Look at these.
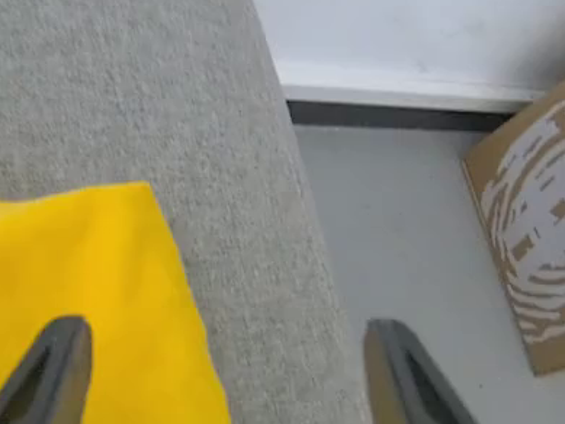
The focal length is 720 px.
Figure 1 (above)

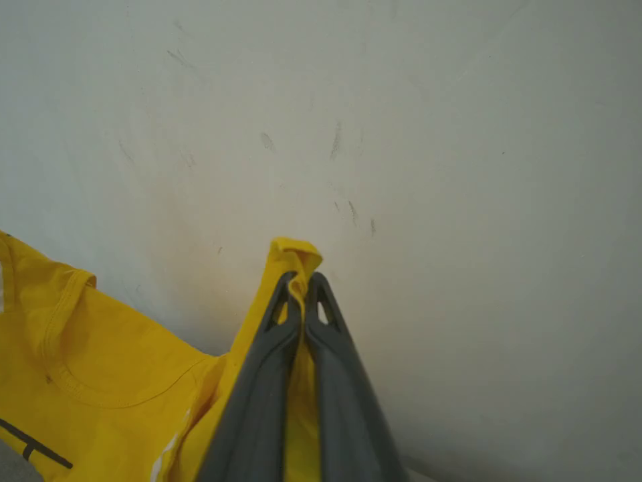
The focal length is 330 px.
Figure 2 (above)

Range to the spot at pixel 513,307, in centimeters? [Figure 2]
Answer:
roughly 24.9 centimetres
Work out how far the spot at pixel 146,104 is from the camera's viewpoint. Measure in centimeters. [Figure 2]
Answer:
roughly 31.1 centimetres
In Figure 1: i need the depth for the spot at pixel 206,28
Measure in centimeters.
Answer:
roughly 25.0 centimetres
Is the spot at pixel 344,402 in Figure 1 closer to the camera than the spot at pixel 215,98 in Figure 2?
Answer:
yes
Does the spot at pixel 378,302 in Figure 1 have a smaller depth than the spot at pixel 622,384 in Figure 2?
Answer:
no
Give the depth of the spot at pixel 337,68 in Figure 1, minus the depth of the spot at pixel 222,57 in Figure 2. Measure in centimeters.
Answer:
37.3 centimetres
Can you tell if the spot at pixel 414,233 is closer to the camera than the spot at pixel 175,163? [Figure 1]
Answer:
no
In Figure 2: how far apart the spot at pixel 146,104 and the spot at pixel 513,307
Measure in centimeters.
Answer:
roughly 36.9 centimetres
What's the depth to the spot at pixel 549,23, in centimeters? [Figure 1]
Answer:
roughly 64.5 centimetres
